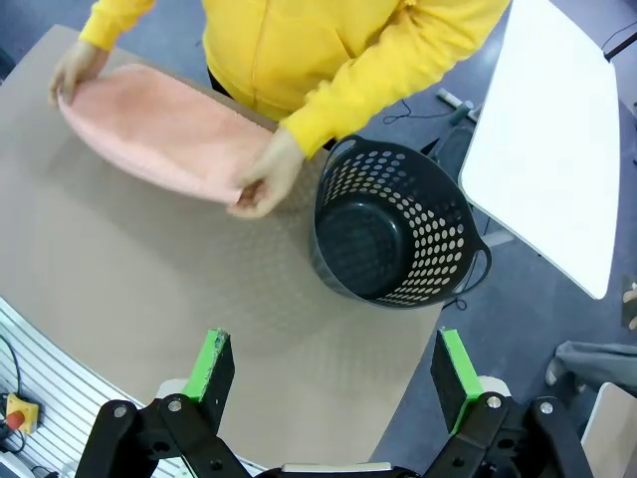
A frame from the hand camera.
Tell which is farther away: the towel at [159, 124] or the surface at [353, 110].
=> the towel at [159, 124]
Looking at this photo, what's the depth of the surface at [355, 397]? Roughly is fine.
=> 627 millimetres
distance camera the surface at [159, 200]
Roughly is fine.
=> 626 millimetres
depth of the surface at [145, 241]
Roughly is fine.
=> 608 millimetres
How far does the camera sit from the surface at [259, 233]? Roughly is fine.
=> 650 millimetres
